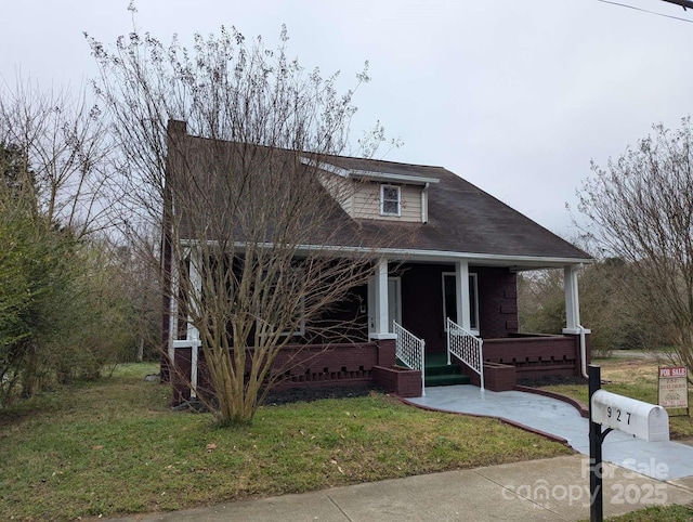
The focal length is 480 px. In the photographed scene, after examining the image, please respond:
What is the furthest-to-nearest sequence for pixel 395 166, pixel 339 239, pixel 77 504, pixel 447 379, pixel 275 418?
pixel 395 166
pixel 447 379
pixel 339 239
pixel 275 418
pixel 77 504

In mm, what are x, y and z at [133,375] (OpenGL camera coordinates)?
(-6958, -3736, -15570)

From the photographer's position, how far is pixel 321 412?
26.2ft

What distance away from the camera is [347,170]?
25.2 feet

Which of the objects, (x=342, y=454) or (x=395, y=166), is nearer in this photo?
(x=342, y=454)

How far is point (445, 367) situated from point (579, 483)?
656cm

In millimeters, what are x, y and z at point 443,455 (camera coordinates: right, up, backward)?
(1169, -2346, -5746)

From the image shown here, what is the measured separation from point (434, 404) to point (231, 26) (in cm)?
727

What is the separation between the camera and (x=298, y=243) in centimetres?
661

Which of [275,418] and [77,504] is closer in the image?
[77,504]

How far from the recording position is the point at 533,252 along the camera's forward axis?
1275 centimetres

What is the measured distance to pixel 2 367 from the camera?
334 inches

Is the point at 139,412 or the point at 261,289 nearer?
the point at 261,289

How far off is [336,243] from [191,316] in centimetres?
291

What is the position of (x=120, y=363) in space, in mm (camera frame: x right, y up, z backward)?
(-8905, -4036, -18781)

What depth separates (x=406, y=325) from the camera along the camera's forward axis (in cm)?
1374

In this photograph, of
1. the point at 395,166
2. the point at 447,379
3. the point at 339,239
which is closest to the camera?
the point at 339,239

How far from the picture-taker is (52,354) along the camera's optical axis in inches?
364

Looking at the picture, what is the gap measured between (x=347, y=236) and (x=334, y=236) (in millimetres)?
1719

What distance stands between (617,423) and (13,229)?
780cm

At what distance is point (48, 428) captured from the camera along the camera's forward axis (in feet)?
23.8

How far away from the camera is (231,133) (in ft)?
19.9

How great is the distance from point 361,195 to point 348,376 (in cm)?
493
